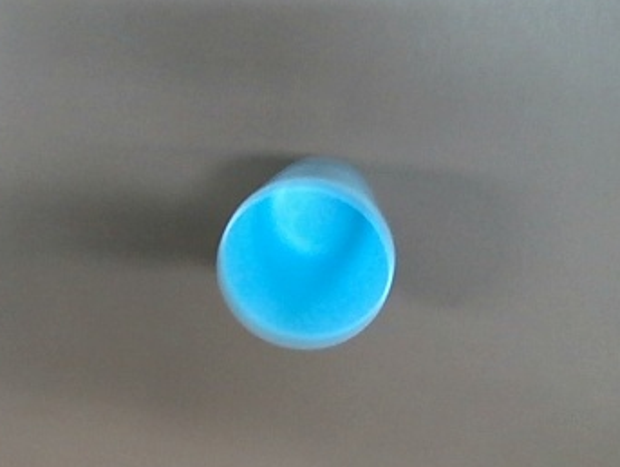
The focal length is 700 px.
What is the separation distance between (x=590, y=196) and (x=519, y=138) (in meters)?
0.047

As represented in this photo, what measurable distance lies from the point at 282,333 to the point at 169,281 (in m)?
0.111

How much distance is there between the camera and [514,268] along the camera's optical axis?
0.389 metres

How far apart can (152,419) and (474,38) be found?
0.960 ft

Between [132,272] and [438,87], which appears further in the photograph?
[132,272]

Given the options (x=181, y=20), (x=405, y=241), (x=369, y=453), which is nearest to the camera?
(x=181, y=20)

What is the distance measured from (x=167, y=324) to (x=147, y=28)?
172 mm

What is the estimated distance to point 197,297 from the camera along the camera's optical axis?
411 millimetres

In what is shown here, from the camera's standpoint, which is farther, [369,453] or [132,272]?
[369,453]

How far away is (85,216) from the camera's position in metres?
0.400

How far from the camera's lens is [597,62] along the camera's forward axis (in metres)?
0.352

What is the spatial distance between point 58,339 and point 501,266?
0.883 ft

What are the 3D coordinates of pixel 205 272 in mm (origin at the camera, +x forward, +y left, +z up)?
(405, 62, -23)

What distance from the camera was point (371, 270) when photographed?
348 millimetres

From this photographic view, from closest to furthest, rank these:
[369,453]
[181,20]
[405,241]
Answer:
[181,20]
[405,241]
[369,453]

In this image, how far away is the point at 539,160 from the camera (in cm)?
36.9

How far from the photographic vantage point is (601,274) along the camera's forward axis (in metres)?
0.385

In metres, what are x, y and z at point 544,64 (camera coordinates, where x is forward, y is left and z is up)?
(0.354, -0.109, 0.079)

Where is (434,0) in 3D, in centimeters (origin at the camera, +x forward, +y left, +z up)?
(34.8, -5.7, 10.9)

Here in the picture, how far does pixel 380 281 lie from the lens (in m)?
0.328

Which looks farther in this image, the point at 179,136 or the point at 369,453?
the point at 369,453

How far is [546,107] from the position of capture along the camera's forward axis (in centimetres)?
36.0

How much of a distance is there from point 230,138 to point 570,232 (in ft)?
0.597
